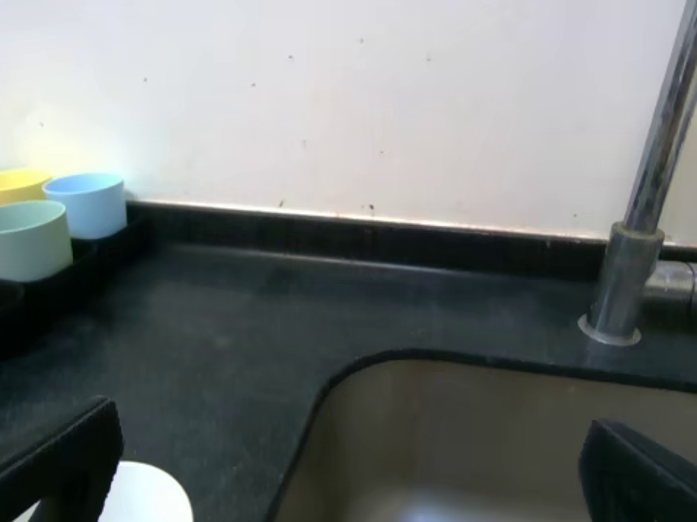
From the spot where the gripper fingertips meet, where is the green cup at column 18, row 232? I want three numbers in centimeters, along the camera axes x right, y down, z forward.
(-27.2, -6.3, 29.0)
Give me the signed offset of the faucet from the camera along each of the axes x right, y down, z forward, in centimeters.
(22.1, 0.8, 36.3)
